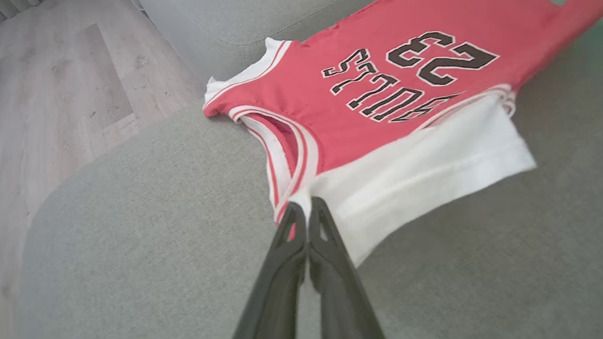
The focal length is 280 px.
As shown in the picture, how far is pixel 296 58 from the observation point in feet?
1.199

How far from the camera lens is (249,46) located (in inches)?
20.53

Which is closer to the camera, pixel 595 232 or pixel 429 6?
pixel 595 232

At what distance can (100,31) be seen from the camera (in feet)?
5.338

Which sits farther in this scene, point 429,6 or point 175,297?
point 429,6

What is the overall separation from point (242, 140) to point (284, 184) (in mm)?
84

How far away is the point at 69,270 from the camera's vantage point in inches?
10.01

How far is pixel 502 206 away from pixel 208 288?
230 millimetres

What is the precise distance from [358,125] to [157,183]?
0.695 ft

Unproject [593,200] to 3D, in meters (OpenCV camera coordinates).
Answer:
(0.218, 0.023, 0.192)

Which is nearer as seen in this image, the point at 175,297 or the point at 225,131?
the point at 175,297

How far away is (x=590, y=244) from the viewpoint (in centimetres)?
17.7

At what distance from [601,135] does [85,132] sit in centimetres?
133.8

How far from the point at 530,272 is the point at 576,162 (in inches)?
4.17

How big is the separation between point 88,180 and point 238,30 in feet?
1.214

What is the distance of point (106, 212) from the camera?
0.284 metres

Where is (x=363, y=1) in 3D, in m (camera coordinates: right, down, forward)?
(0.126, -0.339, 0.570)

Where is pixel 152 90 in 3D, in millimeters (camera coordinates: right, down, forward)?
(-589, -313, 1114)

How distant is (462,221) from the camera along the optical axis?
0.199 m

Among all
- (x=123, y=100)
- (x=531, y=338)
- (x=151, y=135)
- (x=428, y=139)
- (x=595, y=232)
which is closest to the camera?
(x=428, y=139)

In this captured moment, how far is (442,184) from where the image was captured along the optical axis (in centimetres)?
12.8

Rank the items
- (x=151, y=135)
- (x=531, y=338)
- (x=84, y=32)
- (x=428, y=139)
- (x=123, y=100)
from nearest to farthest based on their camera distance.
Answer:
(x=428, y=139) → (x=531, y=338) → (x=151, y=135) → (x=123, y=100) → (x=84, y=32)

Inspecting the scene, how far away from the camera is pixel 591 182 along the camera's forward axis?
200mm
